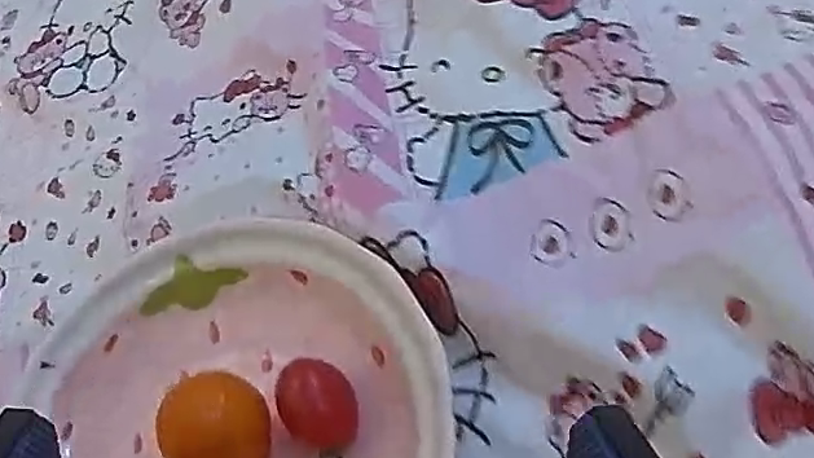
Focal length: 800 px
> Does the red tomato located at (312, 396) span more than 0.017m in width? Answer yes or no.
yes
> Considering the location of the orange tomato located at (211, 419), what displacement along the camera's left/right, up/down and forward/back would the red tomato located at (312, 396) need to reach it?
0.035m to the left; 0.008m down; 0.005m back
